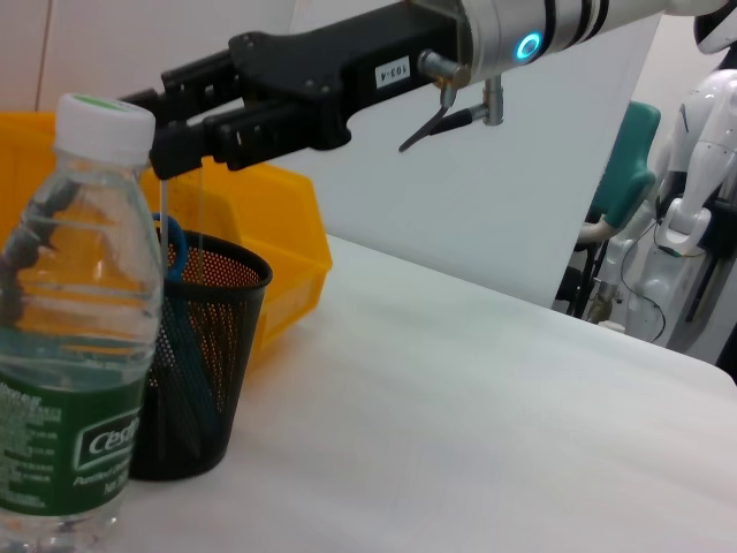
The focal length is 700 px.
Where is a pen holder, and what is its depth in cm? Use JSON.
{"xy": [209, 316], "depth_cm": 31.8}
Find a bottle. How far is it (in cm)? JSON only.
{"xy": [81, 259], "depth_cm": 23.8}
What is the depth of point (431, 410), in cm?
48.9
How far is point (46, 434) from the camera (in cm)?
25.1
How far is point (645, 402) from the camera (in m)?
0.61
